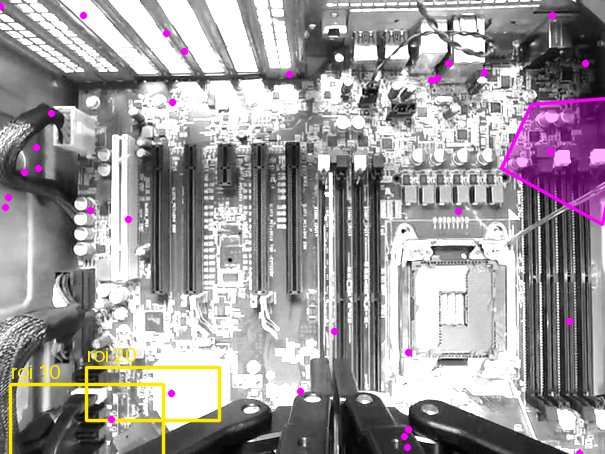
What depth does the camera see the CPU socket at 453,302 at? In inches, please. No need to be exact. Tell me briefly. Maybe 9 in.
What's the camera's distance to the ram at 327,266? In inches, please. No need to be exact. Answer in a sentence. The depth is 9 in.
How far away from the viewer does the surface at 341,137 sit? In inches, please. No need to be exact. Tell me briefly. 9 in or so.
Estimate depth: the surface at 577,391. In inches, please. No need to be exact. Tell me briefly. Around 9 in.
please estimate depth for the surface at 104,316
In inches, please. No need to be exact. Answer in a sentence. I'd estimate 9 in.
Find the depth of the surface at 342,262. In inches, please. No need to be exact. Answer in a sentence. The depth is 9 in.
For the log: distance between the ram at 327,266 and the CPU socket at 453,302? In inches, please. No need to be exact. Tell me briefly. About 3 in, straight-line.
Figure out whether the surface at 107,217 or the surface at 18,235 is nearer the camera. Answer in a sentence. It's the surface at 18,235.
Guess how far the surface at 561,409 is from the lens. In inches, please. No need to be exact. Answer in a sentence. I'd say 8 in.
